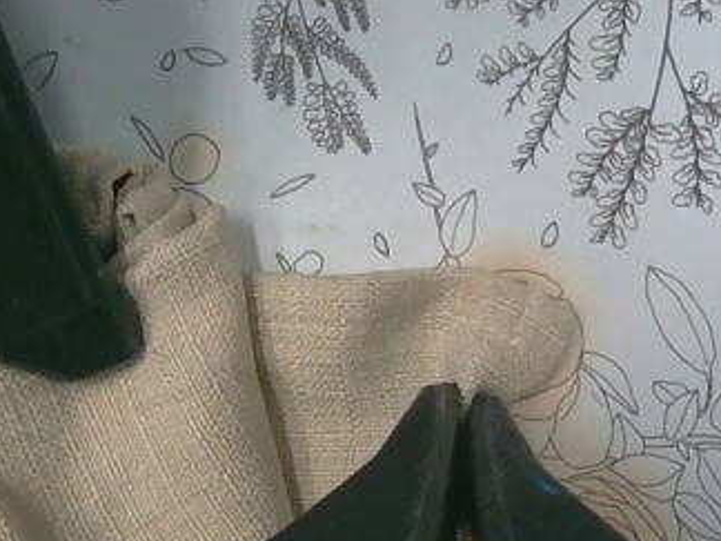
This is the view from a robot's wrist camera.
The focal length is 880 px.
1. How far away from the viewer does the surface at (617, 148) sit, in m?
0.15 meters
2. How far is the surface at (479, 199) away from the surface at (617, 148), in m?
0.03 meters
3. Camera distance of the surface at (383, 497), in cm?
9 centimeters
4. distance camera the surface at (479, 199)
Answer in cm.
15 centimeters
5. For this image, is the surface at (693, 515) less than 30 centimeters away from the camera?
yes
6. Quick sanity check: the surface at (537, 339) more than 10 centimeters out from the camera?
yes
